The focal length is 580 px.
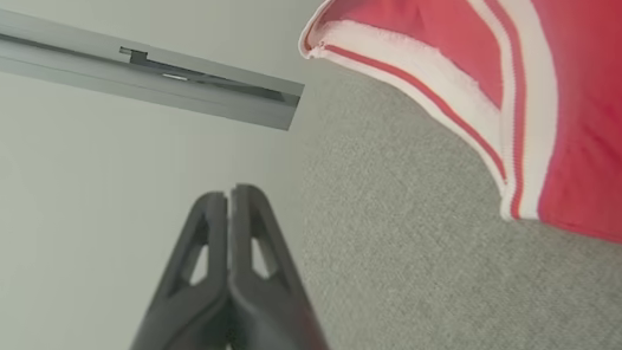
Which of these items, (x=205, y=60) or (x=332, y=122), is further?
(x=205, y=60)

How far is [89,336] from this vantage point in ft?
3.06

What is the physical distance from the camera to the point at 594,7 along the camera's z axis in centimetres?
17.1

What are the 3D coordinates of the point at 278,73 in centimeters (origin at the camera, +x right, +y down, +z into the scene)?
(-4.5, -13.4, 76.6)

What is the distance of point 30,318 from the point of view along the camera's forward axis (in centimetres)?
89.0

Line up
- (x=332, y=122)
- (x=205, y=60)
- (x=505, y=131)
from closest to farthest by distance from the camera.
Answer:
(x=505, y=131), (x=332, y=122), (x=205, y=60)

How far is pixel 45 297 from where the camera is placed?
878mm

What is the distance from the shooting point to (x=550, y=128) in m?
0.18

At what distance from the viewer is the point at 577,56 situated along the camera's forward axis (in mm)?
175

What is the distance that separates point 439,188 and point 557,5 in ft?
0.36

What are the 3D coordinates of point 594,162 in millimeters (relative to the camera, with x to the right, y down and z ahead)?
(75, -4, 170)

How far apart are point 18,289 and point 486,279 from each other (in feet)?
2.70

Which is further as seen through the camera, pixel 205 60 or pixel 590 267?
pixel 205 60

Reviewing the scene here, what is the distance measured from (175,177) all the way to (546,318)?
687 mm

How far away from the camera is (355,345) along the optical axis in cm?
30.2

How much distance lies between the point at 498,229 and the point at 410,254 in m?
0.05

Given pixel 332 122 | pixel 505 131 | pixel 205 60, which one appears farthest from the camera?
pixel 205 60

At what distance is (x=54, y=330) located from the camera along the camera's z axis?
0.91m

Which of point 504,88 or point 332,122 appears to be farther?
point 332,122

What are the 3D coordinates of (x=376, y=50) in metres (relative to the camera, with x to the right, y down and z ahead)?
(0.031, -0.061, 0.289)

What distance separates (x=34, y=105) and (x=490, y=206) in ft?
2.18

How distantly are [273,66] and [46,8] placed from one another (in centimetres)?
29.3

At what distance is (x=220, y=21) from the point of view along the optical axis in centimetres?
71.5
